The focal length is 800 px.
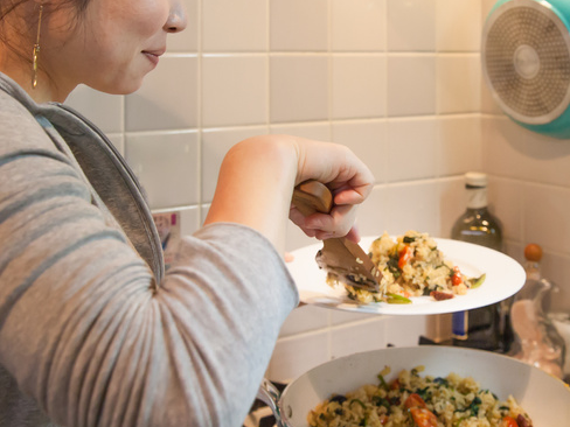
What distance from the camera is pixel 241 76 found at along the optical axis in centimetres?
134

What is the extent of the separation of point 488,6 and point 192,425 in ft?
4.18

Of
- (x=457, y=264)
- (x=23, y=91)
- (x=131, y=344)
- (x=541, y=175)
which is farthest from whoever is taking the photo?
(x=541, y=175)

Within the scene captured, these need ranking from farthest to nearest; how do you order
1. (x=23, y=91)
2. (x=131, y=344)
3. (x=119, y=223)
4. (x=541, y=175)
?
(x=541, y=175), (x=119, y=223), (x=23, y=91), (x=131, y=344)

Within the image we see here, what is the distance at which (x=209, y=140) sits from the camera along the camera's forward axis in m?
1.33

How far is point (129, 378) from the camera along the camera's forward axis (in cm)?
50

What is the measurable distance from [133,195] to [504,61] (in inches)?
33.2

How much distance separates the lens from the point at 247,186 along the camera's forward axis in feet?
2.10

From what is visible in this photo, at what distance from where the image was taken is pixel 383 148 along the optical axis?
1493 mm

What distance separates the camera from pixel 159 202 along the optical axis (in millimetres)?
1304

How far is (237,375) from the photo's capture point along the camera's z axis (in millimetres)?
534

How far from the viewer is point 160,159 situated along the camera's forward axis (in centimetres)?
130

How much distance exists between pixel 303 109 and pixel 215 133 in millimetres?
170

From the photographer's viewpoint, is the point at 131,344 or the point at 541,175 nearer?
the point at 131,344

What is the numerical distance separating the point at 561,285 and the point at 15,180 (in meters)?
1.16

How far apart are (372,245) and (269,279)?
2.00 feet

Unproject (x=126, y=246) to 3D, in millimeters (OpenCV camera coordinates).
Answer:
(-104, 22, 552)

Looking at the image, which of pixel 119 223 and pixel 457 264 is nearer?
pixel 119 223

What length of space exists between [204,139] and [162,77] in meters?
0.12

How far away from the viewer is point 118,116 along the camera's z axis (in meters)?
1.26

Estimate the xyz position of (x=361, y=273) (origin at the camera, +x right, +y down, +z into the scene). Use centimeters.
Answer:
(10, 8, 101)

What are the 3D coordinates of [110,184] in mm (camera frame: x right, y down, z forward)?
(-171, -29, 820)

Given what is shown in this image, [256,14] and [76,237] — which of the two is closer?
[76,237]
